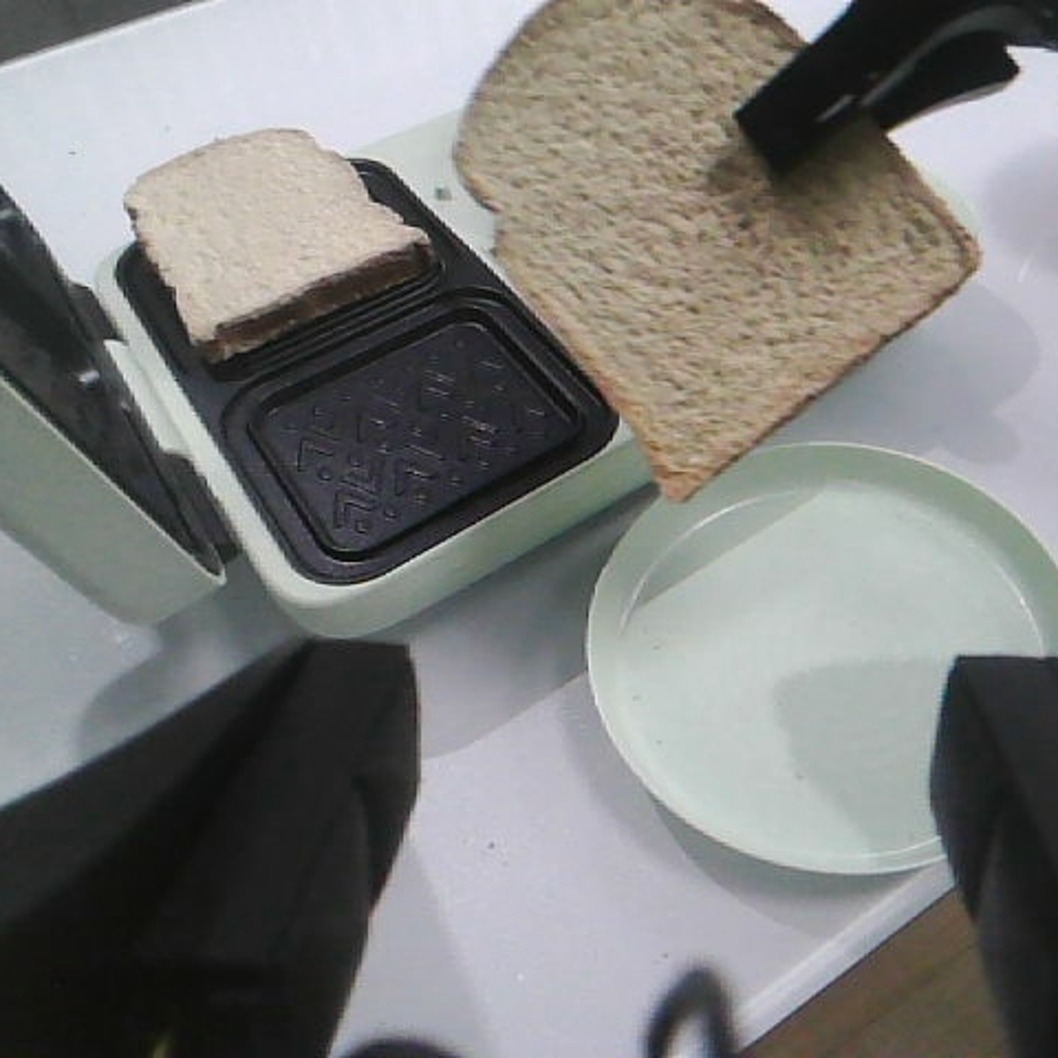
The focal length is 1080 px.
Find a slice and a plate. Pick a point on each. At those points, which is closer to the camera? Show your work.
Slice: pixel (261, 230), depth ≈ 49.4 cm
Plate: pixel (781, 618), depth ≈ 42.7 cm
Depths: 42.7 < 49.4
Answer: plate
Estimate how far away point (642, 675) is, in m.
0.413
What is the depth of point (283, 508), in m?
0.410
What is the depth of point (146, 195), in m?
0.516
